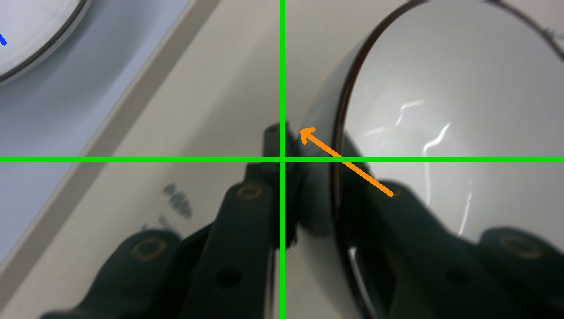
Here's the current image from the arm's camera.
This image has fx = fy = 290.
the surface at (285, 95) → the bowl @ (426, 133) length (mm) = 74
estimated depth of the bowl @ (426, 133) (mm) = 138
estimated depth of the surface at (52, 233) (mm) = 137
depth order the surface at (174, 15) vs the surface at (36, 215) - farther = surface at (174, 15)
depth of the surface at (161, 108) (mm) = 148
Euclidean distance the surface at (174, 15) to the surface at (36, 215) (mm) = 117
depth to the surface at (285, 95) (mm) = 160
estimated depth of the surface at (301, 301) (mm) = 160
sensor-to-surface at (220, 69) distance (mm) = 153
